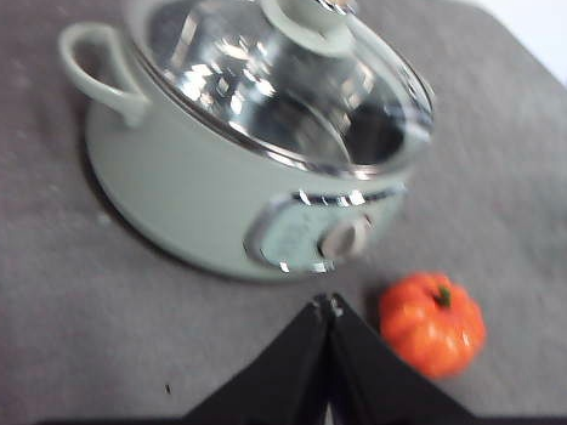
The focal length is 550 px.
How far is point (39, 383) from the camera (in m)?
0.314
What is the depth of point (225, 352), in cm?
37.5
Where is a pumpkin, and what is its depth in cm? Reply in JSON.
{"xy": [432, 324], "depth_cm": 40.8}
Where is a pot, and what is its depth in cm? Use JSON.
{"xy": [238, 140], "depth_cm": 31.5}
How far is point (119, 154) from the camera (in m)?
0.365
